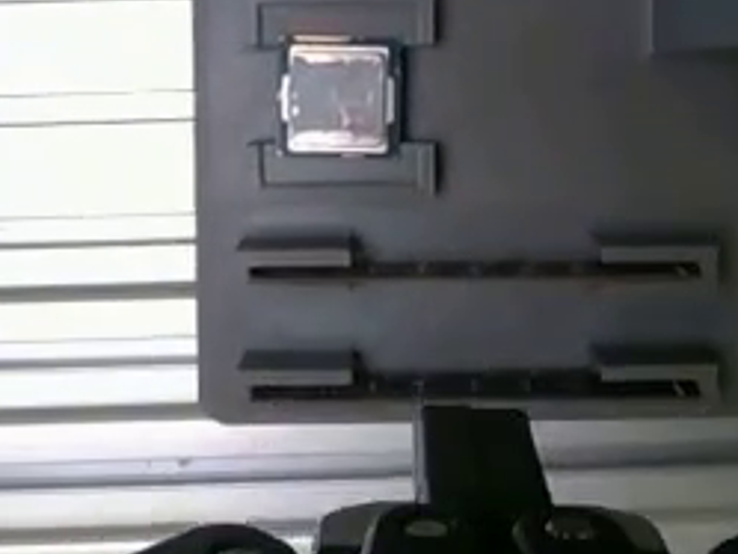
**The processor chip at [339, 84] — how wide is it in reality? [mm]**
A grasp on the processor chip at [339, 84] requires a jaw opening of about 35 millimeters.

